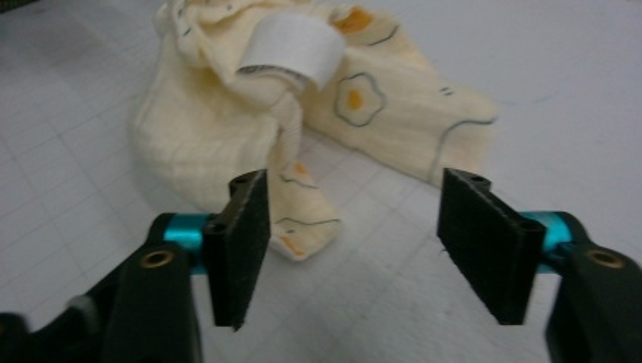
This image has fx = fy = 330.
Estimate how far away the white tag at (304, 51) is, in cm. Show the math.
Physical span ≈ 4.2 cm
Edge pixels: (250, 39), (340, 59)
Span in pixels = √((340 - 250)² + (59 - 39)²) = 92 px
Distance = focal length · physical span / span in pixels = 330 · 4.2 / 92 = 15.1 cm
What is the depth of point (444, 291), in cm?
13.6
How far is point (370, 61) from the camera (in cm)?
16.1
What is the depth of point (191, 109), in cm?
15.4
